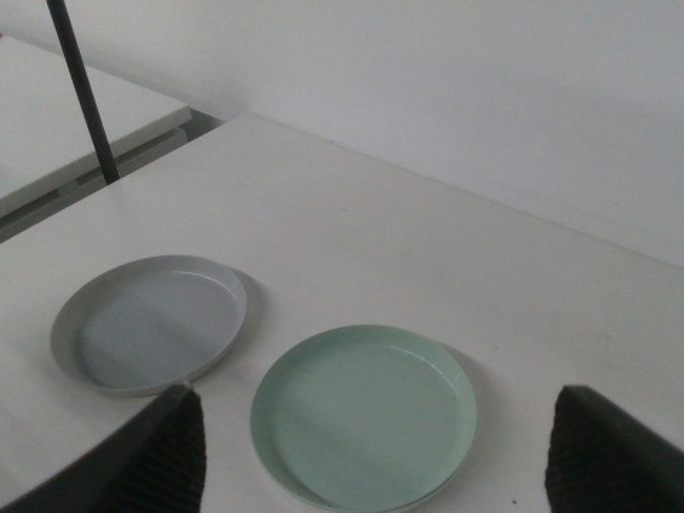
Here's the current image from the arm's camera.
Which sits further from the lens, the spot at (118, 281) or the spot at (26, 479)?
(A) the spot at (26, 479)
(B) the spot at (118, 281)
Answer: B
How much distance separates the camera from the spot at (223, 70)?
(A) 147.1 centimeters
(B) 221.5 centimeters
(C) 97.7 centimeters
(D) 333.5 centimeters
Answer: C
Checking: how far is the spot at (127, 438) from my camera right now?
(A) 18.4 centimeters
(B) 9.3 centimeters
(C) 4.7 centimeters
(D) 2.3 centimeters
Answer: B
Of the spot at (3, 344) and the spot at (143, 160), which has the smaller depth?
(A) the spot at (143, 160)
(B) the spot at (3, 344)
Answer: B
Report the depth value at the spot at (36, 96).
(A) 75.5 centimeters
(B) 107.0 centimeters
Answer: B
